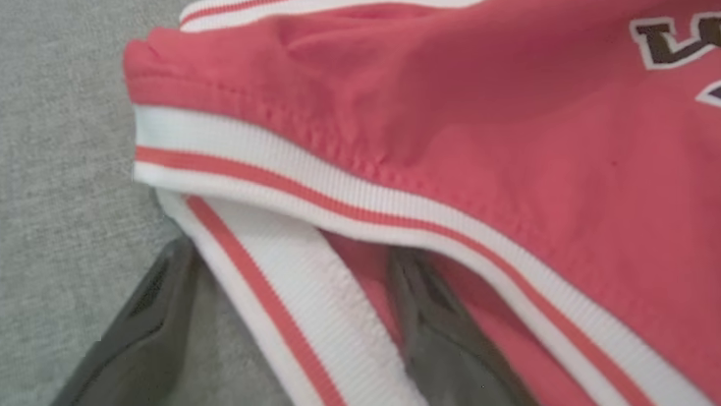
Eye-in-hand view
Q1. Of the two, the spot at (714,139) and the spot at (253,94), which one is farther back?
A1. spot at (714,139)

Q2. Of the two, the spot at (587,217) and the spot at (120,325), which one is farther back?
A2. spot at (587,217)

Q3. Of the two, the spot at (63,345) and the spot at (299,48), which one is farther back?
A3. spot at (299,48)

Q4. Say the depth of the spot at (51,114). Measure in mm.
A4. 114

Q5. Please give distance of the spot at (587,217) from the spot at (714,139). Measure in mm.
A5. 41

